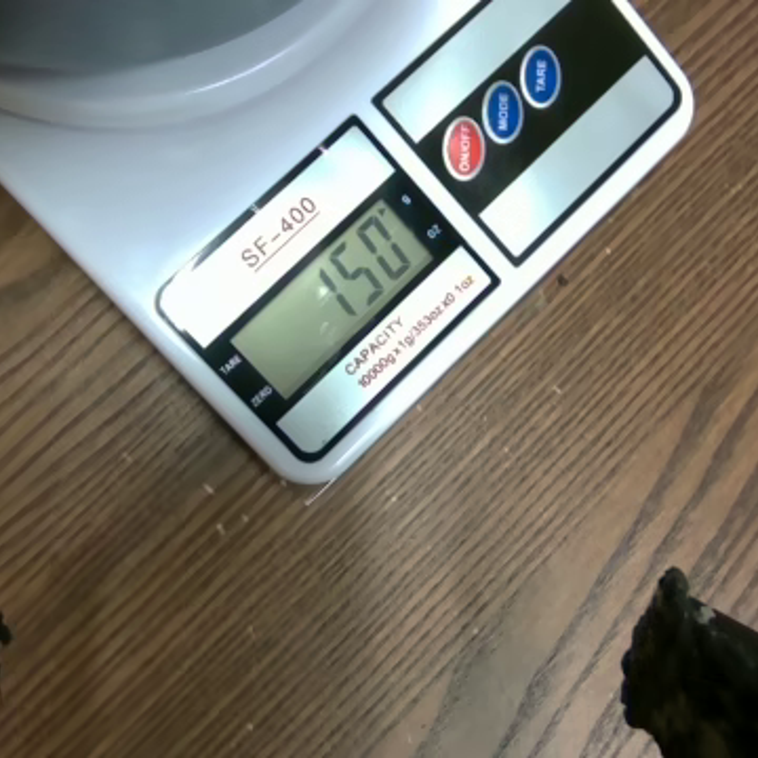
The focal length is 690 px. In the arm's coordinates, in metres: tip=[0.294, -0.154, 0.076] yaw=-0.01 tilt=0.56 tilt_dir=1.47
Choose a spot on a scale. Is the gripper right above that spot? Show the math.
Scale: at (316, 188)
Where the gripper would land: (299, 541)
Error right in the picture ~ 0.002 m
Error up in the picture ~ 0.087 m
Picture right, in the arm's axes = (cos(yaw), sin(yaw)) = (cos(-0.01), sin(-0.01)) = (1.000, -0.010)
Picture up, in the arm's axes = (-sin(yaw), cos(yaw)) = (0.010, 1.000)
Move = error right * picture right + error up * picture up = 0.002 * (1.000, -0.010) + 0.087 * (0.010, 1.000) = (0.003, 0.087) m
Goal = tip + move = (0.294, -0.154) + (0.003, 0.087) = (0.297, -0.067) m
Distance to move = sqrt(0.003**2 + 0.087**2) = 0.087 m
Lined up (within 0.02 m)? 0.087 >= 0.02, so no
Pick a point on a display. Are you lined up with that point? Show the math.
Display: at (369, 264)
Where the gripper would land: (299, 541)
Error right in the picture ~ 0.015 m
Error up in the picture ~ 0.069 m
Picture right, in the arm's axes = (cos(yaw), sin(yaw)) = (cos(-0.01), sin(-0.01)) = (1.000, -0.010)
Picture up, in the arm's axes = (-sin(yaw), cos(yaw)) = (0.010, 1.000)
Move = error right * picture right + error up * picture up = 0.015 * (1.000, -0.010) + 0.069 * (0.010, 1.000) = (0.016, 0.069) m
Goal = tip + move = (0.294, -0.154) + (0.016, 0.069) = (0.310, -0.085) m
Distance to move = sqrt(0.016**2 + 0.069**2) = 0.071 m
Lined up (within 0.02 m)? 0.071 >= 0.02, so no
